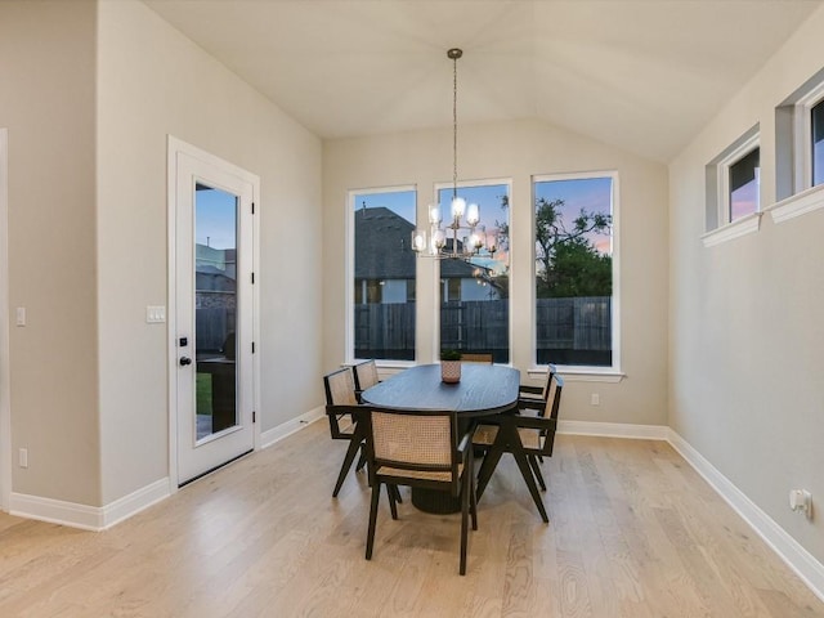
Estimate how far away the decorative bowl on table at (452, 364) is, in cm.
312.9
